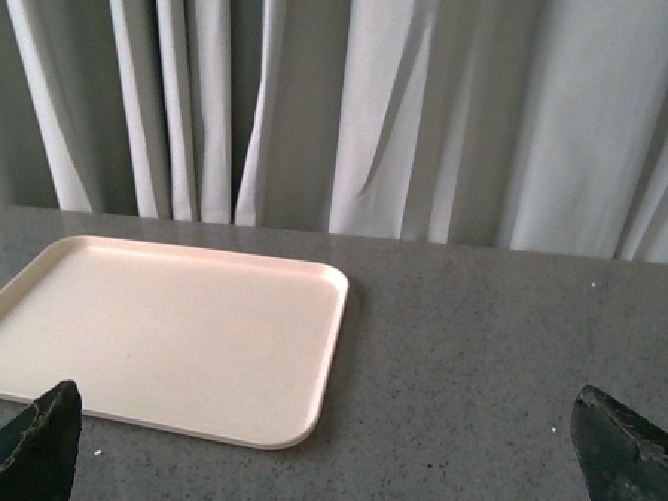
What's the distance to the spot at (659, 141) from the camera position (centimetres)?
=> That's 54.4 centimetres.
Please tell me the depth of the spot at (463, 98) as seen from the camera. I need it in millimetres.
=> 547 millimetres.
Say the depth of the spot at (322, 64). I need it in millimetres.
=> About 559 millimetres.
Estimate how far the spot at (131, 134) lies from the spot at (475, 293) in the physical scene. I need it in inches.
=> I'd say 14.9 inches.
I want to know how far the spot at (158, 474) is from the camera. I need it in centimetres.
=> Looks like 36.4 centimetres.
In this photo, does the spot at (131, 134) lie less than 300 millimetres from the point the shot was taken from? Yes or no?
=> no
